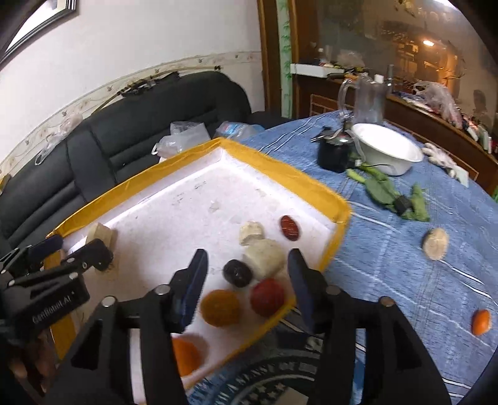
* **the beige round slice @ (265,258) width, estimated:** 3 cm
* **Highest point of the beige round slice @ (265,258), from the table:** 3 cm
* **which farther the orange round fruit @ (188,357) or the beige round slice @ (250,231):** the beige round slice
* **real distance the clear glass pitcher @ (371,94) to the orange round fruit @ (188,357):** 52 cm
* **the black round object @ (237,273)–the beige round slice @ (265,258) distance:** 3 cm
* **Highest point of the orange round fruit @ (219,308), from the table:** 3 cm
